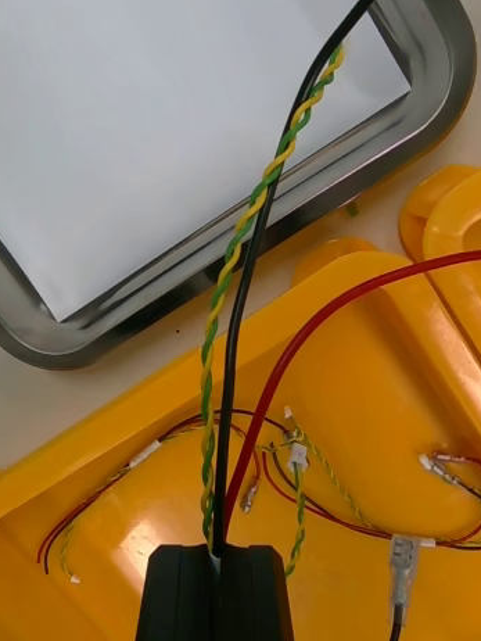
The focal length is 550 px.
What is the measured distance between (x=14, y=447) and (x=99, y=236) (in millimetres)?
145

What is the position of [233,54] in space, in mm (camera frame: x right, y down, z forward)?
(-3, -123, 247)

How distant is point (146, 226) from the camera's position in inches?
10.80

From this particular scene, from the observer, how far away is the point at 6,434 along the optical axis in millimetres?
324

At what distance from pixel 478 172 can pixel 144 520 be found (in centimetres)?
26.6

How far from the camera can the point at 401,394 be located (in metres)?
0.302

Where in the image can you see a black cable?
(258,247)

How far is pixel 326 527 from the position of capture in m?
0.332

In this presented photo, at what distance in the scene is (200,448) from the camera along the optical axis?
31.7cm

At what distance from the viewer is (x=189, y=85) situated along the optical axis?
0.825 ft

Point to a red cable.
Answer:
(354, 296)

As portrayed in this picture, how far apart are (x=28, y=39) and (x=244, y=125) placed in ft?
0.359

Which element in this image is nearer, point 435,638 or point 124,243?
point 124,243

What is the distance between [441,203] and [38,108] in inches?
7.47

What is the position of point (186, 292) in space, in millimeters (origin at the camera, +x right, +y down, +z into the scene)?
(-25, -14, 256)

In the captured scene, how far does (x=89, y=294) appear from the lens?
287 mm

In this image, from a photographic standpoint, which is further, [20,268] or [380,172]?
[20,268]

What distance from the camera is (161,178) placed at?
0.266 meters

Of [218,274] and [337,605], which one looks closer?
[218,274]
